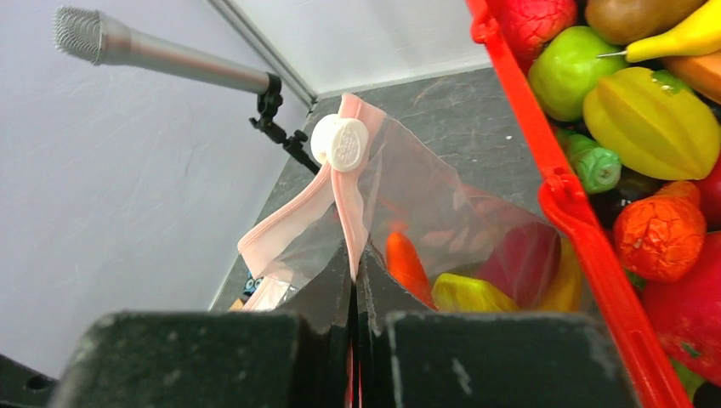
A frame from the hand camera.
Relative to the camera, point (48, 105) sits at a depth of 0.547 meters.
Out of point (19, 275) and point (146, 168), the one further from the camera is point (146, 168).
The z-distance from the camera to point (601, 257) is 0.152 meters.
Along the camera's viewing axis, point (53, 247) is 0.563 meters out.
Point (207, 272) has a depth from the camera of 0.751 meters.
